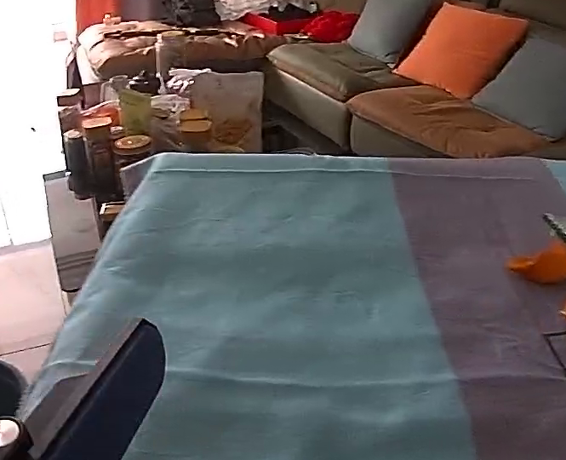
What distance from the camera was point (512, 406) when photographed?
0.24 m

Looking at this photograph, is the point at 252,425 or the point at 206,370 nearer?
the point at 252,425

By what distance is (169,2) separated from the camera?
2.91 metres

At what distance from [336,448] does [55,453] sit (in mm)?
181

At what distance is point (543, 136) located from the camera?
56.29 inches

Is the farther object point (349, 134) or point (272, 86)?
point (272, 86)

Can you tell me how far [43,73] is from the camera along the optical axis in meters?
3.41

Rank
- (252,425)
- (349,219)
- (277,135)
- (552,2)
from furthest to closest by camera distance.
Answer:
(552,2) → (277,135) → (349,219) → (252,425)

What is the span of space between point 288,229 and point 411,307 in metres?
0.12

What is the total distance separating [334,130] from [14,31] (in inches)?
107.23

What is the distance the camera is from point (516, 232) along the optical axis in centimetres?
39.4

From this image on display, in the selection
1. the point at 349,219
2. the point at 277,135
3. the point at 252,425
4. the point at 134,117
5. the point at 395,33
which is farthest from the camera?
the point at 395,33

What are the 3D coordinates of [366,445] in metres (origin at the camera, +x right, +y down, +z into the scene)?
(0.036, 0.102, 0.231)

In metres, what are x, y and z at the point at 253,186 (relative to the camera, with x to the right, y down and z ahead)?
(-0.026, -0.037, 0.448)

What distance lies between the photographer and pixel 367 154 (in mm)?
1834

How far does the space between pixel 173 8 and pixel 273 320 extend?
2.90m

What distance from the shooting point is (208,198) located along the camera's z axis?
0.43 meters

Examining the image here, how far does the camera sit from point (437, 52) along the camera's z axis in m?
1.90

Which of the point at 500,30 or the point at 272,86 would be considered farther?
the point at 272,86

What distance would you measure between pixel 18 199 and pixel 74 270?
130.5 centimetres

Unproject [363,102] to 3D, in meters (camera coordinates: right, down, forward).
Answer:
(0.272, -0.439, 1.756)

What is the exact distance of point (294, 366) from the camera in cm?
27.6

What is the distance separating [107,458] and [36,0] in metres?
3.96
